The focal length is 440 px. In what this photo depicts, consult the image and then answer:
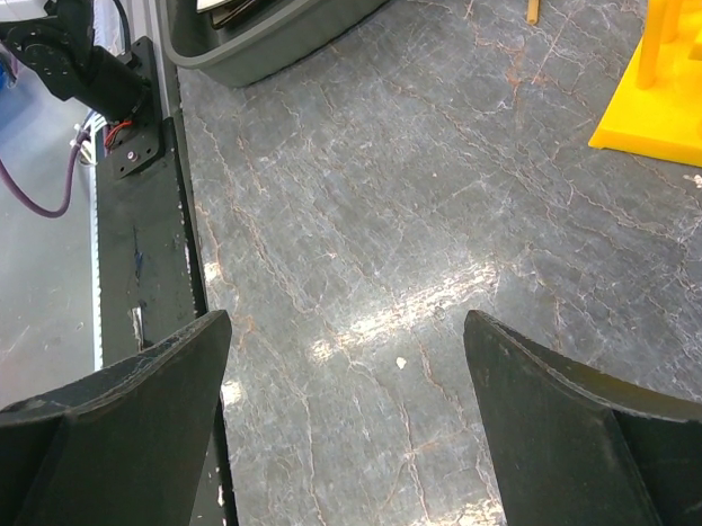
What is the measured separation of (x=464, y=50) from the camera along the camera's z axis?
1.125 ft

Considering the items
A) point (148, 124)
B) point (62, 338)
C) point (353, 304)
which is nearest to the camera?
point (353, 304)

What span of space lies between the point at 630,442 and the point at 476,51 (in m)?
0.339

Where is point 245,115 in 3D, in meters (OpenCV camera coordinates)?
(-0.104, -0.145, 0.433)

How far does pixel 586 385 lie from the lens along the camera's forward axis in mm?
84

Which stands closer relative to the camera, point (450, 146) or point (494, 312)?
point (494, 312)

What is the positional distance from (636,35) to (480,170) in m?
0.131

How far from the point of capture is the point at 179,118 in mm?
486

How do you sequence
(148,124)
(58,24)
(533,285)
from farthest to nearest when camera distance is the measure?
(148,124)
(58,24)
(533,285)

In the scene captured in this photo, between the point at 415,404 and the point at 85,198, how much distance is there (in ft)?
1.479

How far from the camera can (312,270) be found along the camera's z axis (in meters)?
0.344

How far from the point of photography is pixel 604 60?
0.291 m

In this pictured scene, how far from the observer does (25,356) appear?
469 mm

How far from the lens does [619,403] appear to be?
0.073 metres

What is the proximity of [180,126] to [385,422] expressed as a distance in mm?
383

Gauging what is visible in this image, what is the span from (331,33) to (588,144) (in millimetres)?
242

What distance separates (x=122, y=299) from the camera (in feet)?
1.400

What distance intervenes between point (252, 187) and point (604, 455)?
36.8 cm

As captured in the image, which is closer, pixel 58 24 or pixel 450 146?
pixel 450 146

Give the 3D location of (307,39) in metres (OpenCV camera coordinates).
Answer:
(-0.039, -0.199, 0.392)

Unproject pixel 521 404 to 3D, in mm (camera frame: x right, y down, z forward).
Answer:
(39, 33, 101)

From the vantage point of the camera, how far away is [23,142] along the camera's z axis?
625mm
